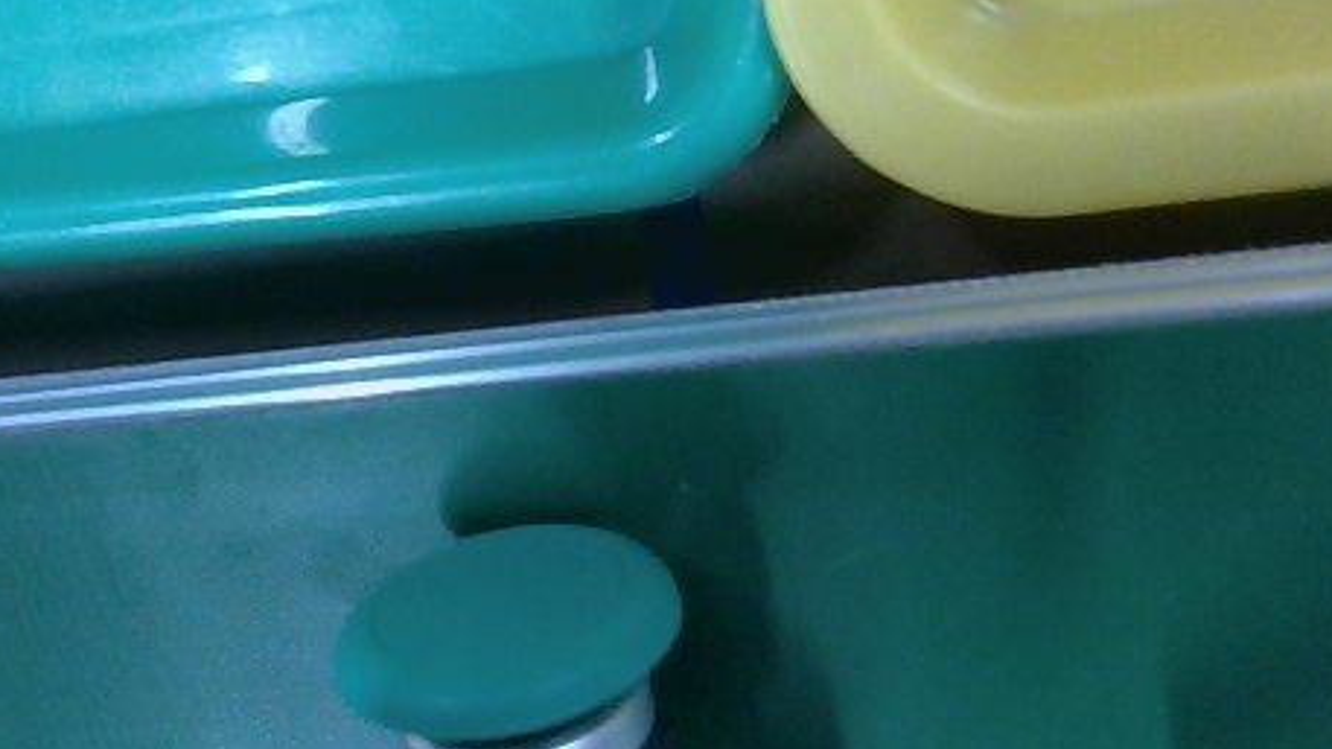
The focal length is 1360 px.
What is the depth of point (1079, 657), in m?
0.152
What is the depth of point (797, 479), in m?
0.154
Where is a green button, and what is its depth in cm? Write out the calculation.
Location: (523, 628)
Endpoints: (348, 700), (666, 568)
Size in the image = sqrt((666 - 348)**2 + (700 - 568)**2) = 344 px
Actual size ~ 3.9 cm
Distance = focal length * actual size / size in the image = 1360 * 3.9 / 344 = 15.4 cm
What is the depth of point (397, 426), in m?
0.164
